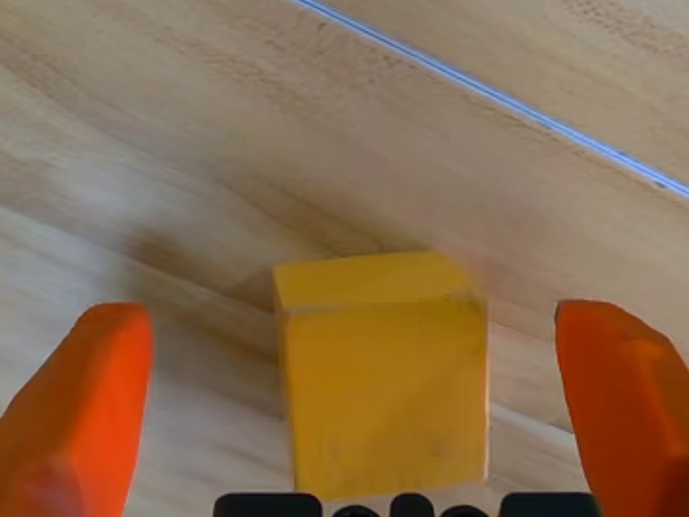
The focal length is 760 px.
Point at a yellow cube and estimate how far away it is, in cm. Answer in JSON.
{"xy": [384, 334], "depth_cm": 14.0}
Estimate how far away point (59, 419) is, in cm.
10.6
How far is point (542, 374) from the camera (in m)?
0.19
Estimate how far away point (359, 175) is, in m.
0.17
